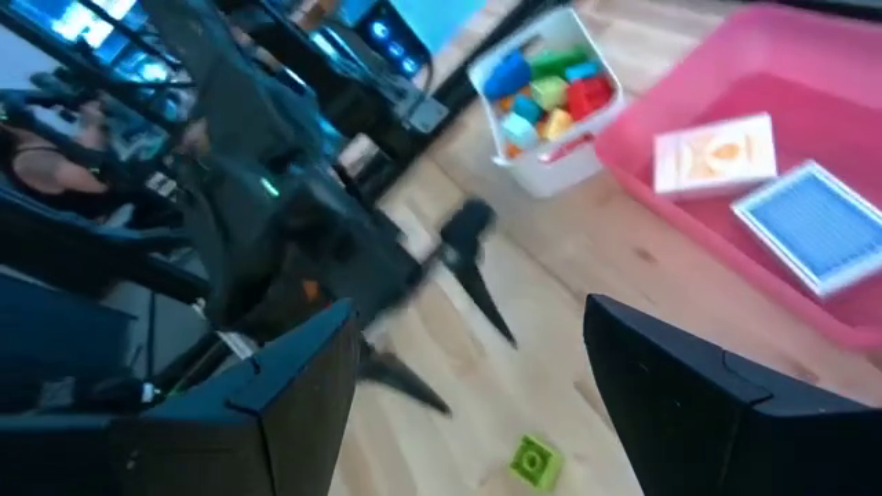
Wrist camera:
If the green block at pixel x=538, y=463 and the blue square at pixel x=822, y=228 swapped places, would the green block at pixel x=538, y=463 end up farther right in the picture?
yes
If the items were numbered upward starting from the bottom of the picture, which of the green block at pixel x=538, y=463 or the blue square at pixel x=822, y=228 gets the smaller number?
the green block
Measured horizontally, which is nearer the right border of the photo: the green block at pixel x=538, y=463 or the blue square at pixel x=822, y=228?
the blue square
